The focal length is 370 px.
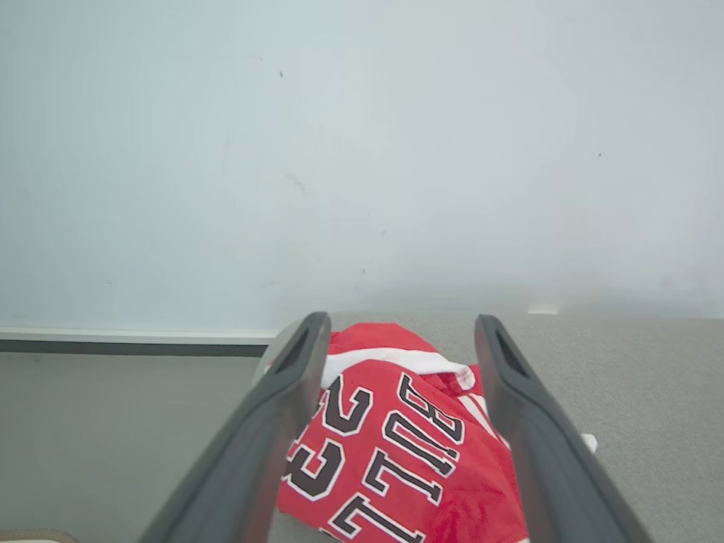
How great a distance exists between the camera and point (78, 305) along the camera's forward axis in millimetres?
801

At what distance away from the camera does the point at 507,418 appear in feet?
0.246

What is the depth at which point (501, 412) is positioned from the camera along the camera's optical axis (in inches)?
3.07

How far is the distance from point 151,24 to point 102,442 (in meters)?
0.712

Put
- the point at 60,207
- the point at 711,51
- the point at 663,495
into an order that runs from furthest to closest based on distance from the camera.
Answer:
the point at 60,207, the point at 711,51, the point at 663,495

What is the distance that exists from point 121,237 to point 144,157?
164 mm

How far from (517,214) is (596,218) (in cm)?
14.7

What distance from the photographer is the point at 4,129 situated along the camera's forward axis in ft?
2.031

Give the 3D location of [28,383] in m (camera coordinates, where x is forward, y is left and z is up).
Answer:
(0.820, 0.709, -0.239)

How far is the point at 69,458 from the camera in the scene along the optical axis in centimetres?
68.6

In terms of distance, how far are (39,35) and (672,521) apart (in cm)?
94.3

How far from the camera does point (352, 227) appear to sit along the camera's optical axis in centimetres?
67.3

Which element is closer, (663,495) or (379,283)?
(663,495)

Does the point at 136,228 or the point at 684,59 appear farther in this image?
the point at 136,228

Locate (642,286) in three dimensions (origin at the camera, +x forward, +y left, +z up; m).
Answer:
(0.685, -0.575, -0.029)

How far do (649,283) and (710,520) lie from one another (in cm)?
53.1

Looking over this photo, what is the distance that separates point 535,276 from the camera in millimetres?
695

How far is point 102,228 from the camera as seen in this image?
70.3 centimetres

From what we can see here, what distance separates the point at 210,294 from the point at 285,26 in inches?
19.27

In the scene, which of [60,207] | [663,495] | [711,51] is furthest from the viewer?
[60,207]

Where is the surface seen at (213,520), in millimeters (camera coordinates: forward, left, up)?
(55, 23, -38)

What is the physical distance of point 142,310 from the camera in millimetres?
799

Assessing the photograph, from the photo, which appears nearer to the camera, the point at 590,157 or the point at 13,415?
the point at 590,157
